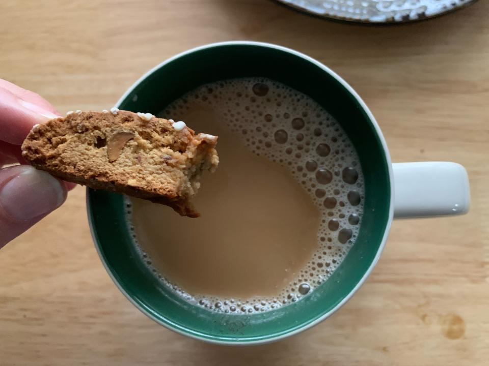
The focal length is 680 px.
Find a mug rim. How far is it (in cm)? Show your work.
Location: (389, 173)
Edges: (221, 343), (297, 51)
Size in pixels = sqrt((297 - 221)**2 + (343 - 51)**2) = 302 px
Actual size ~ 9.2 cm
Distance from the camera = focal length * actual size / size in pixels = 680 * 9.2 / 302 = 20.7 cm
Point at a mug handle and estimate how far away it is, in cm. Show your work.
Location: (430, 189)
Edges: (394, 189), (468, 189)
Size in pixels = 468 - 394 = 74 px
Actual size ~ 2.2 cm
Distance from the camera = focal length * actual size / size in pixels = 680 * 2.2 / 74 = 20.2 cm
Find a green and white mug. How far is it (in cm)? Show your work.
Location: (374, 163)
Edges: (96, 246), (462, 166)
Size in pixels = sqrt((462 - 96)**2 + (246 - 166)**2) = 375 px
Actual size ~ 11.8 cm
Distance from the camera = focal length * actual size / size in pixels = 680 * 11.8 / 375 = 21.4 cm
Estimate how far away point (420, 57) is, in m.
0.246
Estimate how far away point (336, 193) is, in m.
0.238
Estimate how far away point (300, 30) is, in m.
0.247
